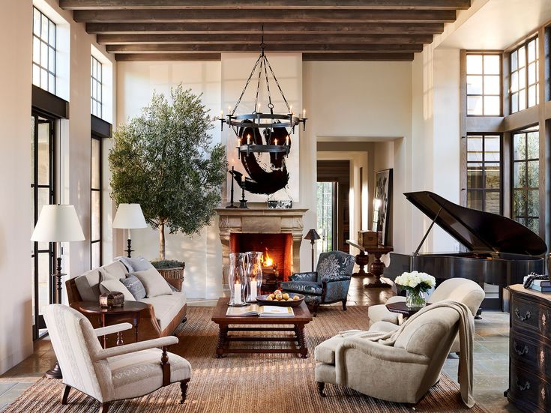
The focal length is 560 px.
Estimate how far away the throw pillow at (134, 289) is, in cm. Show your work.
Opposite edges: (127, 276), (144, 298)
Physical size: about 30.1 cm
Size in pixels = sqrt((144 - 127)^2 + (298 - 276)^2) = 28 px
Depth = focal length * physical size / size in pixels = 560 * 30.1 / 28 = 602.0 cm
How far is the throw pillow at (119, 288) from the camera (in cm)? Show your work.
Opposite edges: (99, 287), (135, 299)
Physical size: about 35.8 cm
Size in pixels = sqrt((135 - 99)^2 + (299 - 287)^2) = 38 px
Depth = focal length * physical size / size in pixels = 560 * 35.8 / 38 = 527.6 cm
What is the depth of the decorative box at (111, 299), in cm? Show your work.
Opposite edges: (99, 300), (124, 298)
Physical size: about 22.3 cm
Size in pixels = sqrt((124 - 99)^2 + (300 - 298)^2) = 25 px
Depth = focal length * physical size / size in pixels = 560 * 22.3 / 25 = 499.5 cm
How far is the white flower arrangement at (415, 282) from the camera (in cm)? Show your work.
Opposite edges: (395, 278), (436, 283)
Physical size: about 37.0 cm
Size in pixels = sqrt((436 - 395)^2 + (283 - 278)^2) = 41 px
Depth = focal length * physical size / size in pixels = 560 * 37.0 / 41 = 505.4 cm
